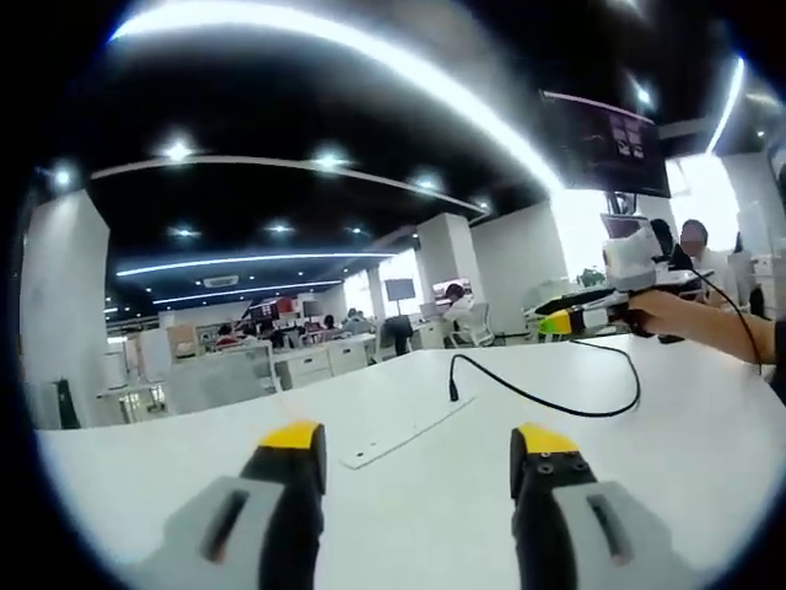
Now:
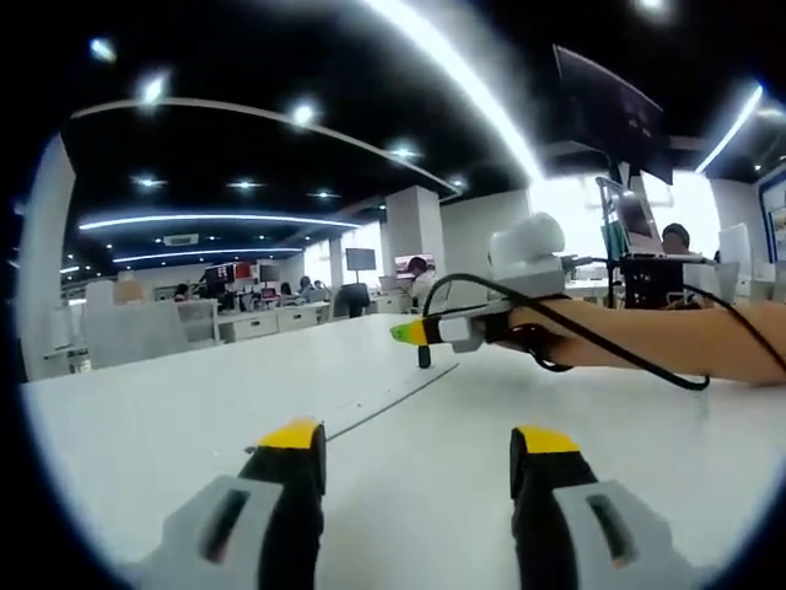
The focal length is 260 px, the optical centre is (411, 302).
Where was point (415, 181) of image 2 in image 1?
[443, 208]
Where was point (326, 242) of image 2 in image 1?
[364, 273]
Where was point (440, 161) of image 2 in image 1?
[463, 187]
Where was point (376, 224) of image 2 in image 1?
[411, 251]
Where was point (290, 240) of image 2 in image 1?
[328, 273]
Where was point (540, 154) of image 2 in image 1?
[558, 167]
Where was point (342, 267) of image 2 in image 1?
[382, 297]
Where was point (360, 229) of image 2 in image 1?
[396, 257]
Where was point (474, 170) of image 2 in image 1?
[497, 190]
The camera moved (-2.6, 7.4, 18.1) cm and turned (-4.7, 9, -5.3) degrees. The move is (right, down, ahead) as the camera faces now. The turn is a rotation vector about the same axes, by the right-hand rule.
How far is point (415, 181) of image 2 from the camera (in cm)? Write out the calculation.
In image 1: (443, 208)
Lens distortion: too large to triangulate
Depth ≈ 442.6 cm
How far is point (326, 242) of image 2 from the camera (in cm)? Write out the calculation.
In image 1: (364, 273)
Lens distortion: small
Without the rotation = (364, 273) rotated by (4.7, -9, 5.3) degrees = (323, 243)
Shift in x = 323 - 326 = -3 px, too small to triangulate
Depth ≈ 579.5 cm
